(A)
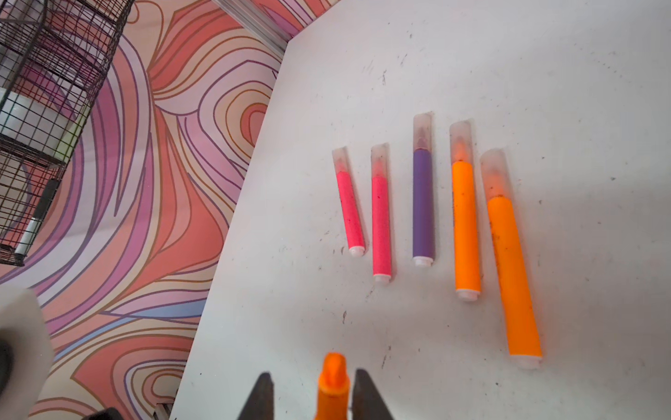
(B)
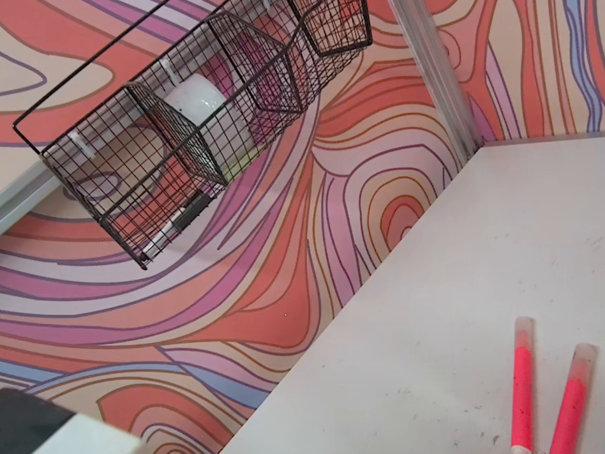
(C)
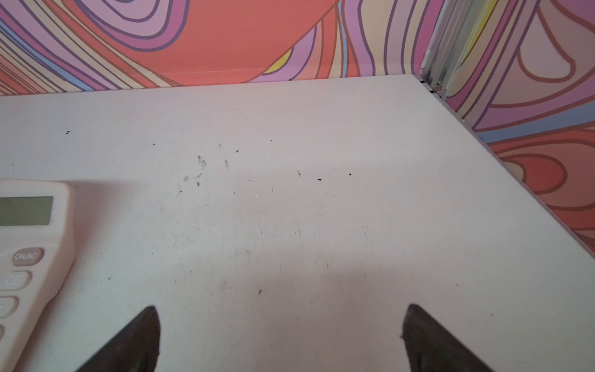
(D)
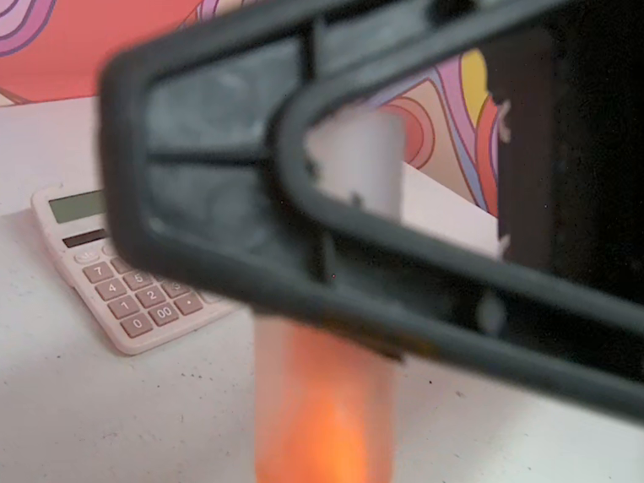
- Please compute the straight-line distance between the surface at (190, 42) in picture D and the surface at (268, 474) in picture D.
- They're about 4.4 centimeters apart.
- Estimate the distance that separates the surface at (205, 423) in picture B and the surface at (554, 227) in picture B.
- They're about 52.8 centimeters apart.
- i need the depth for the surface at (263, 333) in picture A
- Estimated at 37.7 centimeters.
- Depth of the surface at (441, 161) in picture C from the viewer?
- Somewhere near 27.0 centimeters.
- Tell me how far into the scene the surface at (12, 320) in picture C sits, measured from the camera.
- Looks like 13.5 centimeters.
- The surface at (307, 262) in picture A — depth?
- Looks like 36.2 centimeters.
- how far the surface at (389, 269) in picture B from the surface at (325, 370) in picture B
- Somewhere around 17.7 centimeters.
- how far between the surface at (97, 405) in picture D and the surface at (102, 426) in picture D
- roughly 1.5 centimeters
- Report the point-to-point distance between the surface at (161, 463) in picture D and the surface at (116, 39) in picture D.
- Roughly 53.7 centimeters in a straight line.
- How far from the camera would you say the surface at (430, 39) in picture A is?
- Somewhere near 34.5 centimeters.
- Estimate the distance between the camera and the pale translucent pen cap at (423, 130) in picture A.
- Around 29.6 centimeters.
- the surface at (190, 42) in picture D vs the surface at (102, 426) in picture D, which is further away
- My answer is the surface at (102, 426) in picture D.
